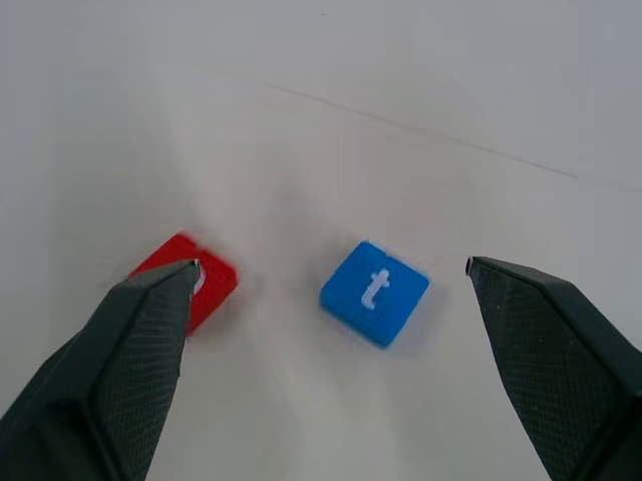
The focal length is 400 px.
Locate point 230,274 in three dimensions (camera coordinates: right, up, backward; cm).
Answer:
(-3.4, -1.4, -15.8)

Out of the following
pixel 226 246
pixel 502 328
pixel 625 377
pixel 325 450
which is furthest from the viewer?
pixel 226 246

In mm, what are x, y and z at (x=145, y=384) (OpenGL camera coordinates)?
(-31, -26, -71)

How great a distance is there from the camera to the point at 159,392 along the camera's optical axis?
0.254ft

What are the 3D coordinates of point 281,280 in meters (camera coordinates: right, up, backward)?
(-0.015, -0.018, -0.175)

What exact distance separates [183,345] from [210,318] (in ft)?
0.23

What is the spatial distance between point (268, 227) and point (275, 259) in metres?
0.02

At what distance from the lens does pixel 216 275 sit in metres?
0.16

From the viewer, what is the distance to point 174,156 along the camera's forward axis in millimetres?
215

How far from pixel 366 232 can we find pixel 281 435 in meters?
0.10

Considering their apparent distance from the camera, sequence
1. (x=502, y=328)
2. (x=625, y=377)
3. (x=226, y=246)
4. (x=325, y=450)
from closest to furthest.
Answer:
(x=625, y=377)
(x=502, y=328)
(x=325, y=450)
(x=226, y=246)

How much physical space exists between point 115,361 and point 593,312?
8.0 centimetres

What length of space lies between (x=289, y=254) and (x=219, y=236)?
35 mm

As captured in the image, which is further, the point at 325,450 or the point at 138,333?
the point at 325,450

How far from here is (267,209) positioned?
7.75 inches

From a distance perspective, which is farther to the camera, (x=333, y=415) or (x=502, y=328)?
(x=333, y=415)

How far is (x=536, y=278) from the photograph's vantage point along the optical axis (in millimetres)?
78

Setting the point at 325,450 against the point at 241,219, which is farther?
the point at 241,219

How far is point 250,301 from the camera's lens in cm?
16.9

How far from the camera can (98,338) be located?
63 millimetres

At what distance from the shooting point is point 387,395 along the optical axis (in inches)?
5.72

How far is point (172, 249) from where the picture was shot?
0.539 feet

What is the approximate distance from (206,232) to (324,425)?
102 millimetres
